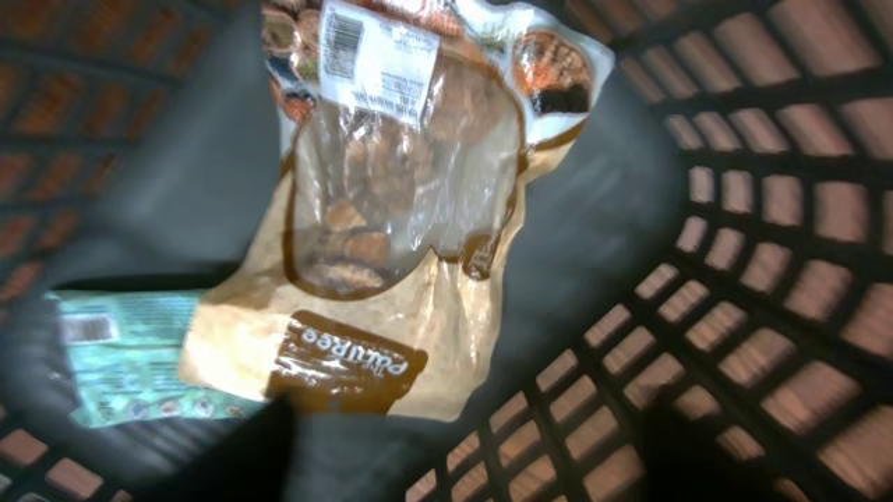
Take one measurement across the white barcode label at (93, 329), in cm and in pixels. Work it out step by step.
Real size ≈ 2.7 cm
Edges: (62, 329), (117, 329)
Apparent size = 117 - 62 = 55 px
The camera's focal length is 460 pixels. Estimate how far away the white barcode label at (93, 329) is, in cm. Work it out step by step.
Depth = focal length × real size / apparent size = 460 × 2.7 / 55 = 22.6 cm
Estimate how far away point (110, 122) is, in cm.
18.8
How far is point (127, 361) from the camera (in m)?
0.23
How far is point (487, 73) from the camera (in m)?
0.19
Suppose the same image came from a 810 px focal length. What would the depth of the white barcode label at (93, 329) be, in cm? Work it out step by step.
Depth = focal length × real size / apparent size = 810 × 2.7 / 55 = 39.8 cm
